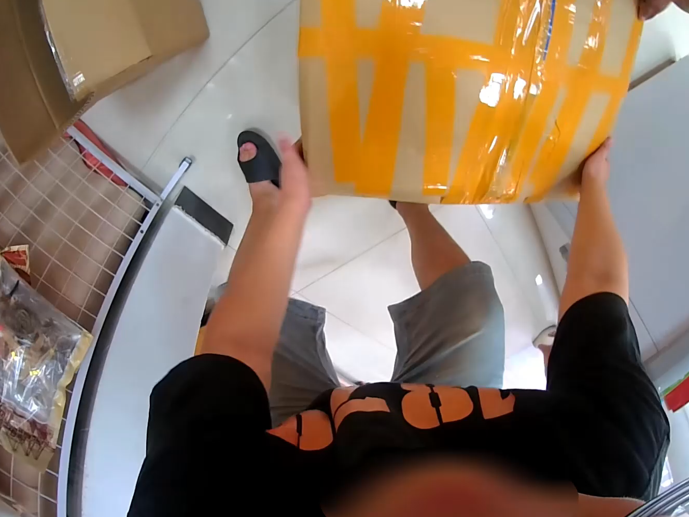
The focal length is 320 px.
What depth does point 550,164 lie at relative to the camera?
19.39 inches

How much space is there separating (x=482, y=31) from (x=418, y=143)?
8.12 inches

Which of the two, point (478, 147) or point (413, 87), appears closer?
point (413, 87)

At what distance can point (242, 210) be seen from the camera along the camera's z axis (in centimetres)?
104.3

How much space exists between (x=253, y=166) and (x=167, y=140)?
313mm

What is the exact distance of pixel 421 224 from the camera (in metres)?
0.828

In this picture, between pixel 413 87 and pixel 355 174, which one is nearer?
pixel 413 87

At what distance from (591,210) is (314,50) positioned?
19.38 inches

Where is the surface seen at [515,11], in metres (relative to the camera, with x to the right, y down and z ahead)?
(0.223, -0.329, 0.286)

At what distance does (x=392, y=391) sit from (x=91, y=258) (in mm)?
789

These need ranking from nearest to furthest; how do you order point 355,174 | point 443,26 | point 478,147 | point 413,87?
1. point 443,26
2. point 413,87
3. point 478,147
4. point 355,174

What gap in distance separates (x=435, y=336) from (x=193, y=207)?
822 millimetres

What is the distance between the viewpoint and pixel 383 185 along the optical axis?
537 mm

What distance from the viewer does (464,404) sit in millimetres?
273

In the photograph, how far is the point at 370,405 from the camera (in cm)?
28.3

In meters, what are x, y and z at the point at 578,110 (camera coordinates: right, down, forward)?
(0.409, -0.257, 0.406)

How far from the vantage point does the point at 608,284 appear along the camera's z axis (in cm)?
30.4

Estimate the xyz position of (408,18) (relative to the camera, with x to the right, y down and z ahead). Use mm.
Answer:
(77, -310, 323)

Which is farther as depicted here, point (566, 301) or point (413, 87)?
point (413, 87)

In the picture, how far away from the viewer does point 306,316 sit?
68.3 cm

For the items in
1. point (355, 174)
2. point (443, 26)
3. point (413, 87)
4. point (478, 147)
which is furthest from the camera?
point (355, 174)

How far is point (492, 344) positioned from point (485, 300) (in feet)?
0.287

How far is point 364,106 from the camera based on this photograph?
16.92 inches
